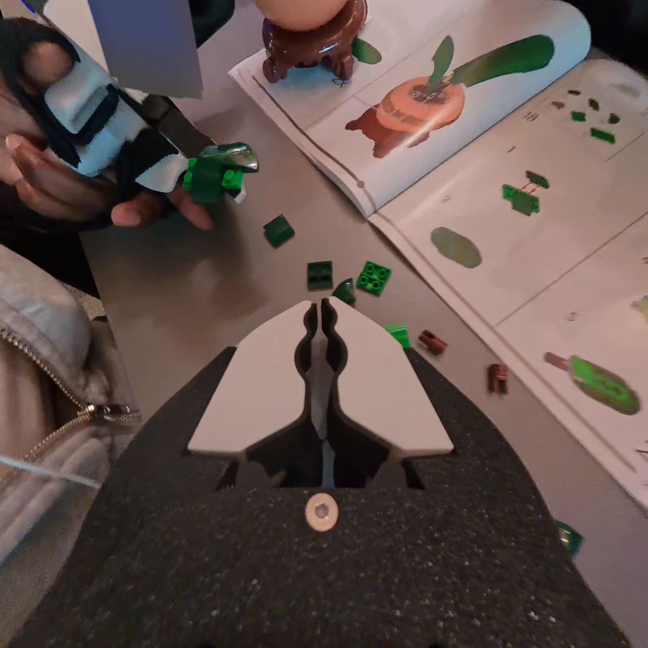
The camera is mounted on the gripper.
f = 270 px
From where this photo was taken, how far away is point 146,416? I need it in millimeters. Format: JSON
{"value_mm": 169}
Find the distance between the small green leaf build at 217,175 and the camera. I need it in millimeters. Format: JSON
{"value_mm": 127}
How far back from the lens is point 296,589? I need it in millimeters. Format: JSON
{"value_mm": 41}
Say which is nearer to the lens: the booklet at 438,217 or point 221,218. Format: JSON
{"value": "booklet at 438,217"}
Depth of point 594,62 from the viewer? I need it in millimeters. Format: JSON
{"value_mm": 173}
I need to know which is nearer the camera, point 563,441 or point 461,159. Format: JSON
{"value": "point 563,441"}
distance from camera to point 313,481? I need it in millimeters. Format: JSON
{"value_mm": 142}
dist the booklet at 438,217 to the small green leaf build at 217,175? I need it in millimeters. Format: JSON
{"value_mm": 126}
